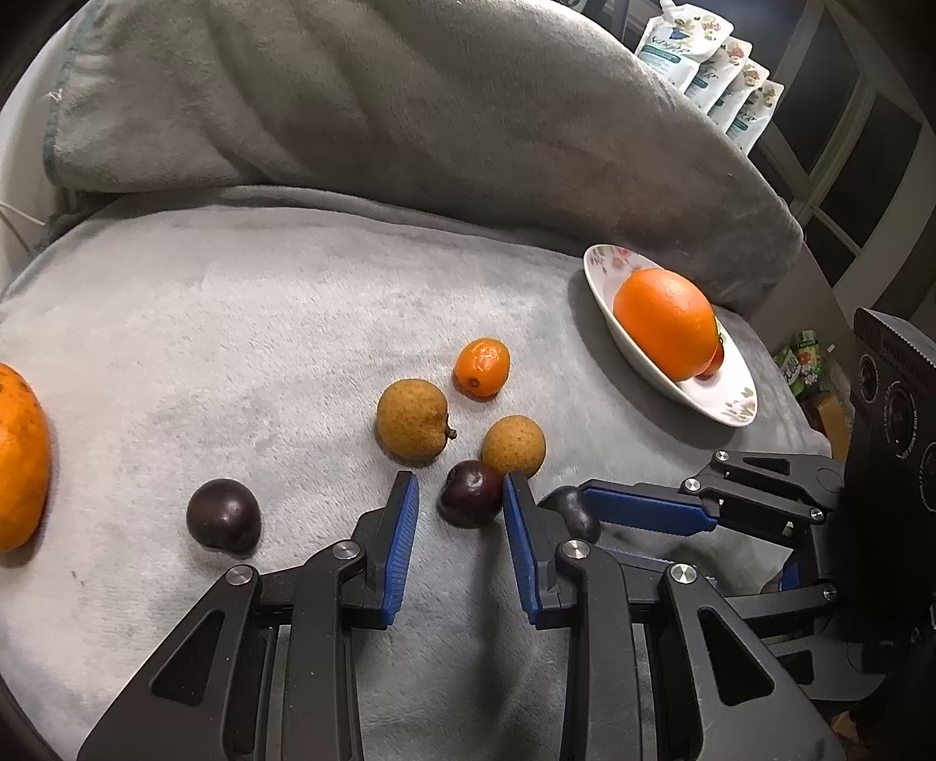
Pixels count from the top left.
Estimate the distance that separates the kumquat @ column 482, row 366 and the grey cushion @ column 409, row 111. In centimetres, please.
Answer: That's roughly 16.6 centimeters.
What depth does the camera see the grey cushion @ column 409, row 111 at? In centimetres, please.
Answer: It's 17.0 centimeters away.
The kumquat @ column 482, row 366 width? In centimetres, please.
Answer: About 2.4 centimeters, judging by the image.
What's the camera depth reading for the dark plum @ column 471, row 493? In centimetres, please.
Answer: I'd estimate 11.6 centimeters.
